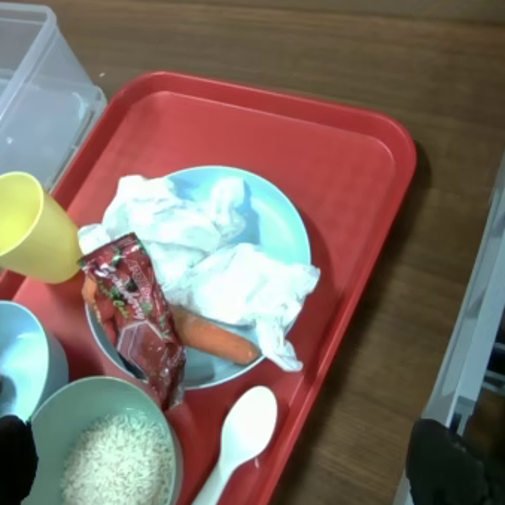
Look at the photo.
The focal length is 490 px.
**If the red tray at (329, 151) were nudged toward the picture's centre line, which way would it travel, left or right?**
Left

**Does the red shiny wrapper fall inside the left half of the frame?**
Yes

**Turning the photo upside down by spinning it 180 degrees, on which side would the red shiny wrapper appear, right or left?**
Right

